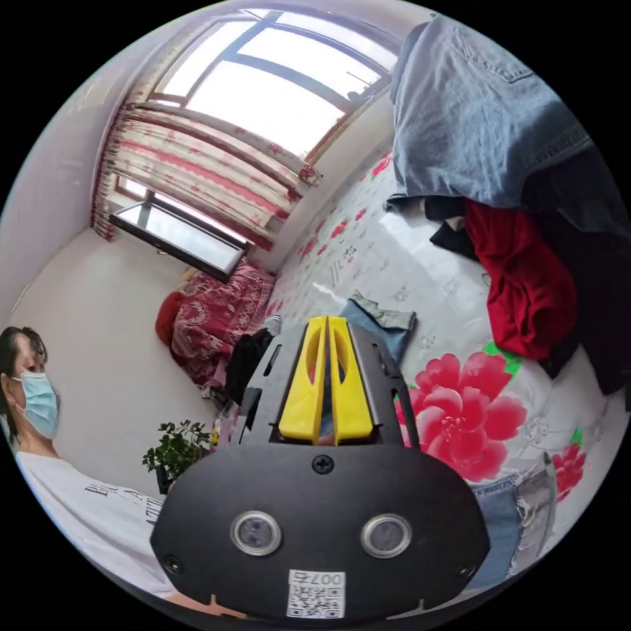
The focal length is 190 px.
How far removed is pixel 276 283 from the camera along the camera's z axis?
5.100 ft

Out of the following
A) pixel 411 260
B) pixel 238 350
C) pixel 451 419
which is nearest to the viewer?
pixel 451 419

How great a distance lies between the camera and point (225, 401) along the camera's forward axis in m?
1.125

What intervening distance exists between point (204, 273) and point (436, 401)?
1644mm

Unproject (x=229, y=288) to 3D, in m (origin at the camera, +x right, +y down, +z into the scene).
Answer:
(-0.678, -0.267, 1.346)

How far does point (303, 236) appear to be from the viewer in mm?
1457

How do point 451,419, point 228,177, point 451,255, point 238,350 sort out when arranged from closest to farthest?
point 451,419, point 451,255, point 238,350, point 228,177

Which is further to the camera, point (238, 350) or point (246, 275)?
point (246, 275)

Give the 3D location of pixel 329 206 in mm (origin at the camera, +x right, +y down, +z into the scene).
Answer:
(100, -887, 1257)

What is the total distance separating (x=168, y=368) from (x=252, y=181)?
1555mm

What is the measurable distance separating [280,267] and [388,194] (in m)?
1.224

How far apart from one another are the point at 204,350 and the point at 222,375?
197 millimetres

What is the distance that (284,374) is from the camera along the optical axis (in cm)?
8.0

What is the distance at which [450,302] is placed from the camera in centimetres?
26.6

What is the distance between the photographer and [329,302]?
2.079ft

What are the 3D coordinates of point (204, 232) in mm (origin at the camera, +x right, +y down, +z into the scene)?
(-1106, -891, 1504)

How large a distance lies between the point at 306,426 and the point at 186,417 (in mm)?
1509

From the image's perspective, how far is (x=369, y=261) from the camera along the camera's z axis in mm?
534

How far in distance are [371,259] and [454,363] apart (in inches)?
15.70

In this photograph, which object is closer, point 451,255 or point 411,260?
point 451,255

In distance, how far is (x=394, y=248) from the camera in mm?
457

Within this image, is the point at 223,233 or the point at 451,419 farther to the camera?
the point at 223,233

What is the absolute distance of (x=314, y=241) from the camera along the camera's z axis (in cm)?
117.0
